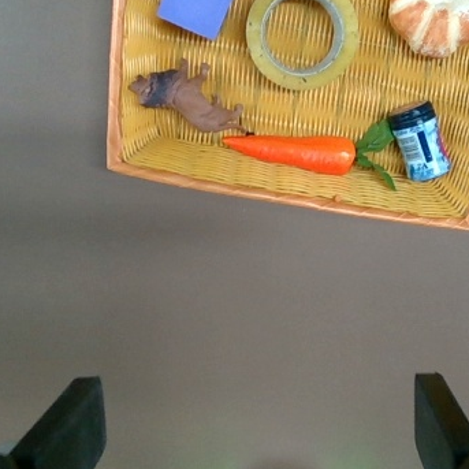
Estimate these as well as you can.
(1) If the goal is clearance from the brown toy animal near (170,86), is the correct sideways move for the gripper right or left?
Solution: Right
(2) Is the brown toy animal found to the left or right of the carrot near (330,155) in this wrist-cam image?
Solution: Left
